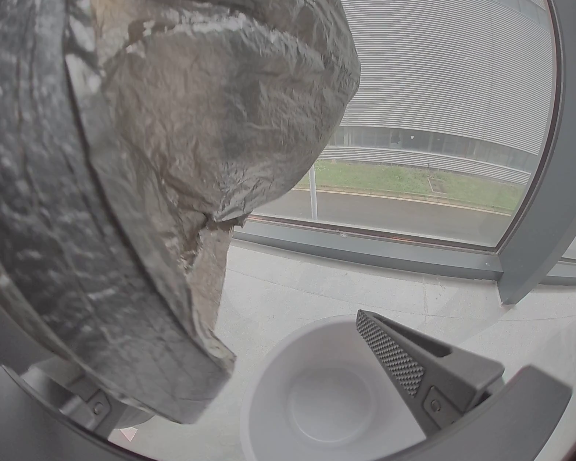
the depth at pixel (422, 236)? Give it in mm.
501
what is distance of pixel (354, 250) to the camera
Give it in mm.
519
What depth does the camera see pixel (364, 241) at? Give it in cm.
53.1
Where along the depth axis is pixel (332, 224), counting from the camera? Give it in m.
0.583
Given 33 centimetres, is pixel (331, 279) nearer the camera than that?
no
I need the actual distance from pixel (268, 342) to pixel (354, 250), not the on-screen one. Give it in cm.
32.6
